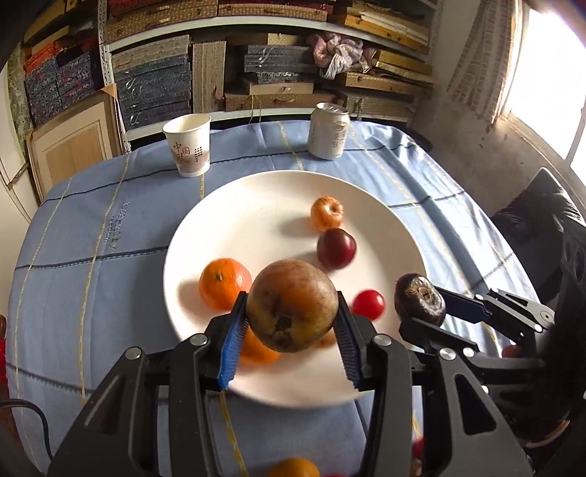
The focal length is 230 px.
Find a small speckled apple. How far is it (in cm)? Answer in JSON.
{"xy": [326, 213], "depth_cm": 23.8}
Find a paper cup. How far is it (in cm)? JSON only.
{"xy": [187, 144], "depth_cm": 26.9}
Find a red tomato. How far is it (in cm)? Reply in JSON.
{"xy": [369, 304], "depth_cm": 17.7}
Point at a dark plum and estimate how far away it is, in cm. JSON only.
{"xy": [336, 248], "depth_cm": 20.5}
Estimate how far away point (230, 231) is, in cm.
24.1
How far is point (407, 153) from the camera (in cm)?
42.4
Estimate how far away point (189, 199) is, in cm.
28.5
